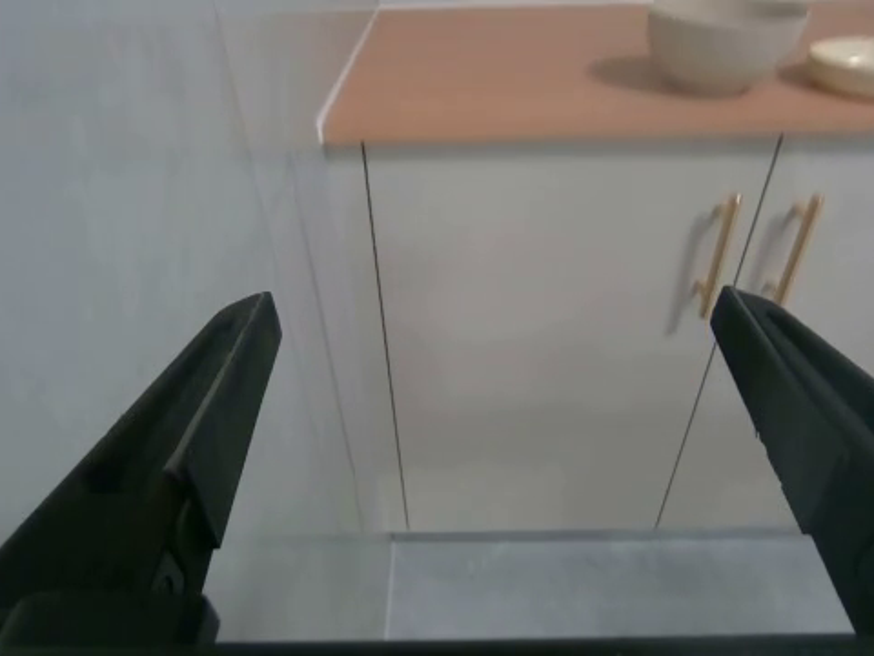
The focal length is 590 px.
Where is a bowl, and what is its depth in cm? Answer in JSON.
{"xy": [721, 42], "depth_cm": 49.8}
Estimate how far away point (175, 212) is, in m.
0.26
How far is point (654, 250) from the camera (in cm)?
61.0
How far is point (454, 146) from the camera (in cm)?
52.1
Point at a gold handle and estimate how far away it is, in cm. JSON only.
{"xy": [725, 212], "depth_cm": 56.9}
